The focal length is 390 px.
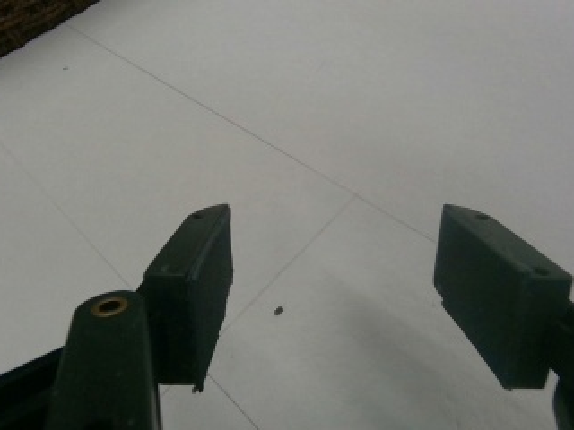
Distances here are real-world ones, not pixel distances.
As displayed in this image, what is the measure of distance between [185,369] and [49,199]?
16.5 cm

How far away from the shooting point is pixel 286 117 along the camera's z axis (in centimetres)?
20.5

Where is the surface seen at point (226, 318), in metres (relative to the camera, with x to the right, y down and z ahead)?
(-0.022, 0.039, 0.147)

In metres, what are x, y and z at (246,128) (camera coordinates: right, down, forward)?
(-0.021, -0.046, 0.205)

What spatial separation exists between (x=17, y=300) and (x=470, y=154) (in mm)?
206

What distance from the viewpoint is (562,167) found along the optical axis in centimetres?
16.0

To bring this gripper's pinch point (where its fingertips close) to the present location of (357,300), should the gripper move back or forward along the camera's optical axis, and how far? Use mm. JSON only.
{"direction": "forward", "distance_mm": 31}

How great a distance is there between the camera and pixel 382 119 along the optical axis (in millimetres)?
193

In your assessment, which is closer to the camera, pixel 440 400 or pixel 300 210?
pixel 440 400

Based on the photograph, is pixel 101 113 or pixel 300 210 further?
pixel 101 113

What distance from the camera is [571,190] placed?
15.3 centimetres

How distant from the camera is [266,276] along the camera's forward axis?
0.154m

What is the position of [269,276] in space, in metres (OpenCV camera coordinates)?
(-0.007, 0.024, 0.154)

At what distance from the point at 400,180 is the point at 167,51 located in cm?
18.3

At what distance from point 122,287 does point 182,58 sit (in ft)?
0.521

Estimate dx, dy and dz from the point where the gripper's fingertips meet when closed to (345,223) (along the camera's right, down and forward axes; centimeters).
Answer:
(1.2, -0.3, 5.0)

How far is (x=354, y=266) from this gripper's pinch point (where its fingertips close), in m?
0.043

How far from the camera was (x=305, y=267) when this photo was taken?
154 mm

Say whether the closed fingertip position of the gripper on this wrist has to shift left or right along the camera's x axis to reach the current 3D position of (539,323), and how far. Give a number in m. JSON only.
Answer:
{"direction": "right", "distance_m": 0.032}

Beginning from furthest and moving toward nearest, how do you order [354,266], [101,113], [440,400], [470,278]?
[101,113] → [354,266] → [440,400] → [470,278]

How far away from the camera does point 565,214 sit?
0.485ft

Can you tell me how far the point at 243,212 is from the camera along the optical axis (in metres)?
0.174

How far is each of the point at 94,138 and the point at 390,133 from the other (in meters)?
0.161

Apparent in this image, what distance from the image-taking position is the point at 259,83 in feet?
0.740

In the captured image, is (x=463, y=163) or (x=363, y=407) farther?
(x=463, y=163)

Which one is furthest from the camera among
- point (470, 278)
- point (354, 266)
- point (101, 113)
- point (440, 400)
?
point (101, 113)

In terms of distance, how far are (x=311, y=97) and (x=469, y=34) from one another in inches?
3.97
